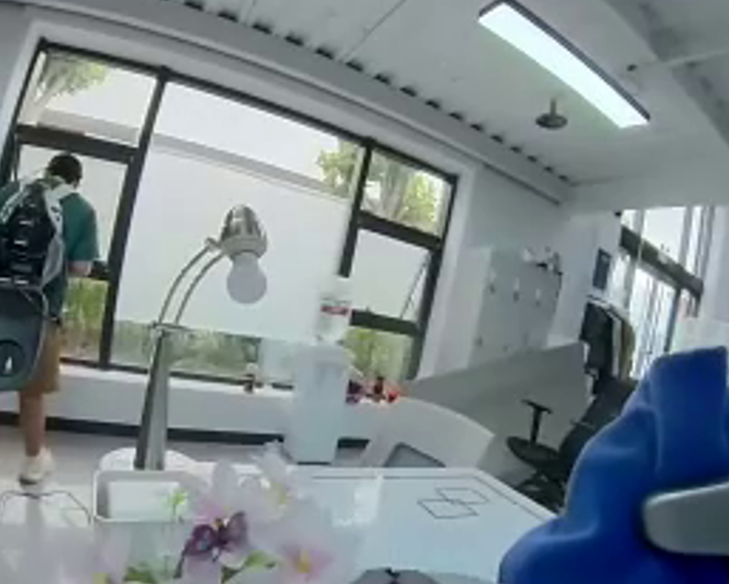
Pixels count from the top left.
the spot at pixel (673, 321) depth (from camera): 562 cm
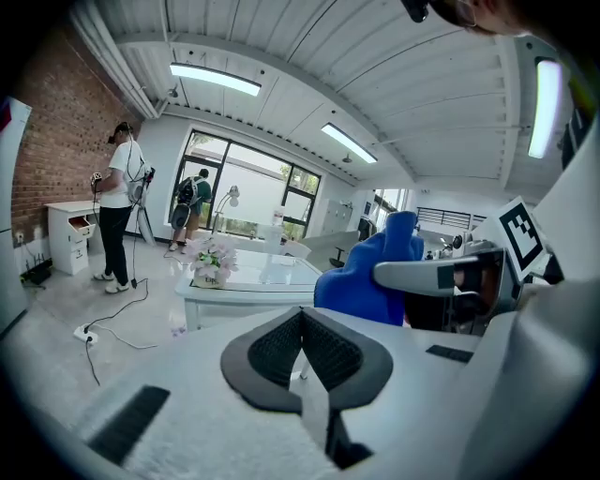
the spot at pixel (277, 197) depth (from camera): 361 cm
